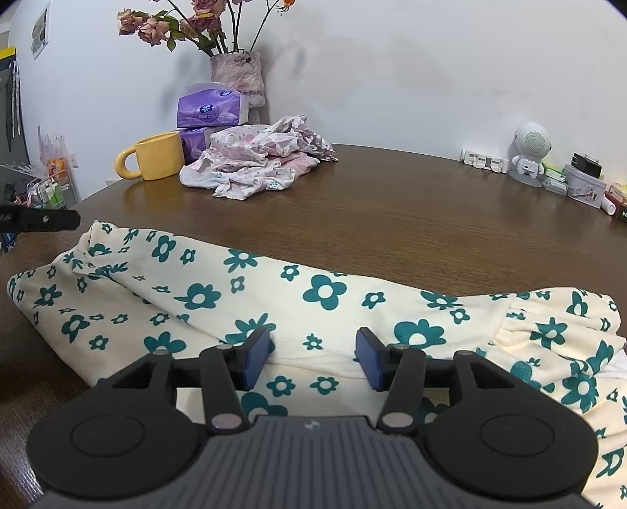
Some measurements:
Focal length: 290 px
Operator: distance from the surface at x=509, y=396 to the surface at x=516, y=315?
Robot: roughly 11.2 centimeters
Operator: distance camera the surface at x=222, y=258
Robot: roughly 22.0 centimeters
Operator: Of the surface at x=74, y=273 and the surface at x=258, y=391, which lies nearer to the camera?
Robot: the surface at x=258, y=391
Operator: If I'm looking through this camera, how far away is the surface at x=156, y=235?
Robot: roughly 24.9 centimeters
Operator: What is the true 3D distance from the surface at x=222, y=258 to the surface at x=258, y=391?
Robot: roughly 11.6 centimeters
